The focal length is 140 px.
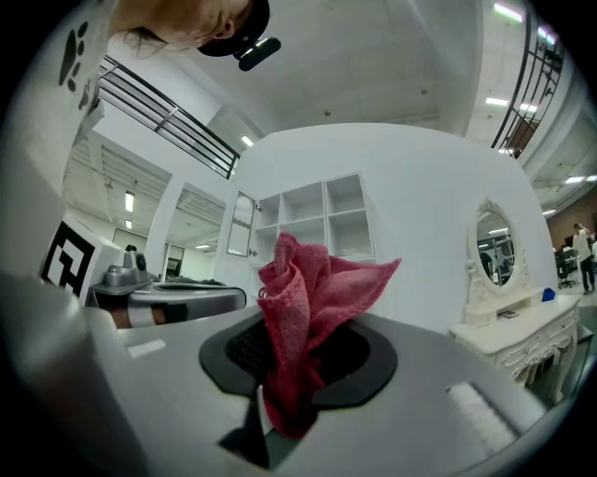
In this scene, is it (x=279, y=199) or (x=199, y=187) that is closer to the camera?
(x=279, y=199)

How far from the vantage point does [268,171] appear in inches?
73.49

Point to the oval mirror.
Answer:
(494,247)

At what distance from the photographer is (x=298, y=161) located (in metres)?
1.626

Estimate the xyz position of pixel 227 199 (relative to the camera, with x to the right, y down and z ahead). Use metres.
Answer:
(-1.309, -0.631, 2.240)

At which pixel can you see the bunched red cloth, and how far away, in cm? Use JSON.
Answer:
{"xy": [312, 280], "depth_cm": 9.6}

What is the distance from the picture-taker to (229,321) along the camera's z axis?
0.223 ft

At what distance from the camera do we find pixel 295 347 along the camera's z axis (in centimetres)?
7.2

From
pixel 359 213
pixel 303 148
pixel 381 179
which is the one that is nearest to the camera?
pixel 359 213

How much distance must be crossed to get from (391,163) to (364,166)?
25.0 centimetres

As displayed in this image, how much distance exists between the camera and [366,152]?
1.214 meters

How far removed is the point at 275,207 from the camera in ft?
4.617

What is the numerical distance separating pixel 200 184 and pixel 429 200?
9.114ft

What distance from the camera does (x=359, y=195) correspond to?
3.676 ft

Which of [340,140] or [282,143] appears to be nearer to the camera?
[340,140]

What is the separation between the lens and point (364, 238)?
100.9cm

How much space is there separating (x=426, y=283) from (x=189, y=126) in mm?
3870

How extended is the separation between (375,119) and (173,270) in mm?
10080

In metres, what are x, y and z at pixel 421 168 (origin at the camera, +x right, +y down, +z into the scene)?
(1.013, -0.580, 0.918)
